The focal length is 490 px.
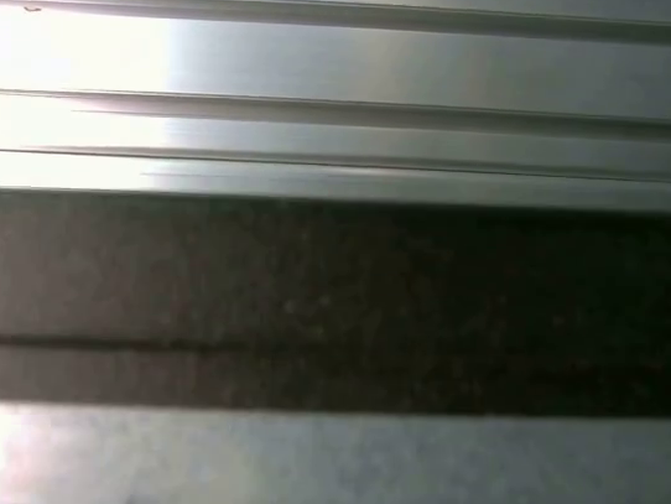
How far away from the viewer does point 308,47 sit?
19.9cm

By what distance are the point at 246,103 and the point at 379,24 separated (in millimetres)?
63

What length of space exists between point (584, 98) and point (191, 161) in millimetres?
165

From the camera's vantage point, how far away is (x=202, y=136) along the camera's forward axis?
0.667 ft

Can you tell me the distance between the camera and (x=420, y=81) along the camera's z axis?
199 mm

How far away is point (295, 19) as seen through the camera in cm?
20.0

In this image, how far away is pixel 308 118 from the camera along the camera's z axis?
203 millimetres

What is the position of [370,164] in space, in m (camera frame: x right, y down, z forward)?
(0.015, -0.036, 0.204)

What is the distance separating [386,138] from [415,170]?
0.018 meters

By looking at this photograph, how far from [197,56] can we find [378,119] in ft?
0.254

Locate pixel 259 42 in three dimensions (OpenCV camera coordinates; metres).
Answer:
(-0.031, -0.084, 0.200)

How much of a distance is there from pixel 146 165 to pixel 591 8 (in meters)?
0.194

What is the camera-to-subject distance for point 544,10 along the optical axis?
19.8 centimetres

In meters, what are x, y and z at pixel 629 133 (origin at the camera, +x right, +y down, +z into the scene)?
(0.124, -0.050, 0.202)

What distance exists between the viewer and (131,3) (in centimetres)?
19.9

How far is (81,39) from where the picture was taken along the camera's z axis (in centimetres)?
20.1

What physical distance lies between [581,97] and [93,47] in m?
0.200

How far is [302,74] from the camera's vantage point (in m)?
0.200
